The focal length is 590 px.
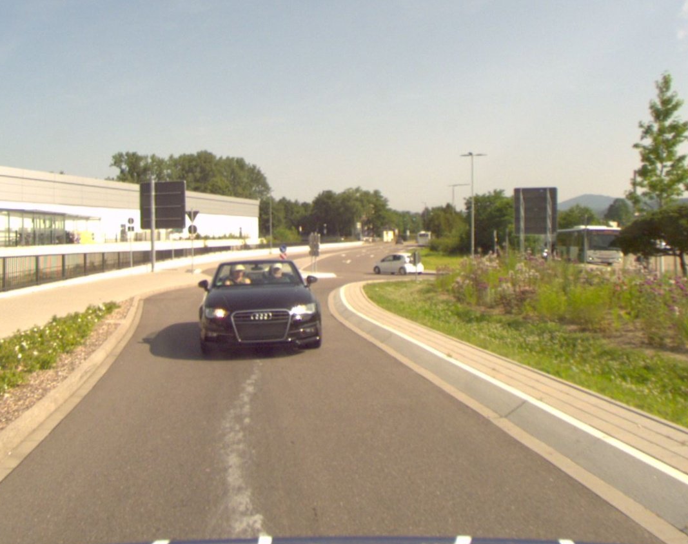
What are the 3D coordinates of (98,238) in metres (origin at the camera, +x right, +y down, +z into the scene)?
(-21.74, -2.91, 49.07)

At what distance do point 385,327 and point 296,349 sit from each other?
6.43 feet

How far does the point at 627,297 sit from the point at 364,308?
5.17 metres

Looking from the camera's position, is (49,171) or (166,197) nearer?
(166,197)

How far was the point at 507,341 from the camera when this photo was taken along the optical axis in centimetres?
1020

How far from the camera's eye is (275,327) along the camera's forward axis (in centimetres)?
794

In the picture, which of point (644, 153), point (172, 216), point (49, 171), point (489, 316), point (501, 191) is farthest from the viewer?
point (501, 191)

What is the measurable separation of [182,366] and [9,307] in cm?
1043

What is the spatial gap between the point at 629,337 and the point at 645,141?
1290 centimetres

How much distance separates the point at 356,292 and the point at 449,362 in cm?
1067

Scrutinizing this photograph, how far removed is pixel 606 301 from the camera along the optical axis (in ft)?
33.2

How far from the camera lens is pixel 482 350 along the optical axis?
8.76 meters

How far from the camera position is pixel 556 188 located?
1846 inches

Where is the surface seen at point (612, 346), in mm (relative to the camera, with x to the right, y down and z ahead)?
(3650, 1018, 8833)

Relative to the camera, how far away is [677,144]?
19.7 meters

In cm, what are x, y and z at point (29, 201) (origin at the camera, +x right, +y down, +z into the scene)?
(-2939, -654, 5081)

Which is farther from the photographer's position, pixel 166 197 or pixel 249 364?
pixel 166 197

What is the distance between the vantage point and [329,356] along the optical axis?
8720 millimetres

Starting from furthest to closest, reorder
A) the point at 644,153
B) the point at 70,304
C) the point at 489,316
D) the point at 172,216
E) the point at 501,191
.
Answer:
the point at 501,191
the point at 172,216
the point at 644,153
the point at 70,304
the point at 489,316

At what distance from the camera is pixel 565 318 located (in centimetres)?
1093

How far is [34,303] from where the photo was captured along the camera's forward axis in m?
16.8

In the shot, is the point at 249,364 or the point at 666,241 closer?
the point at 249,364

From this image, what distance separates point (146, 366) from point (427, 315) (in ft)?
24.3
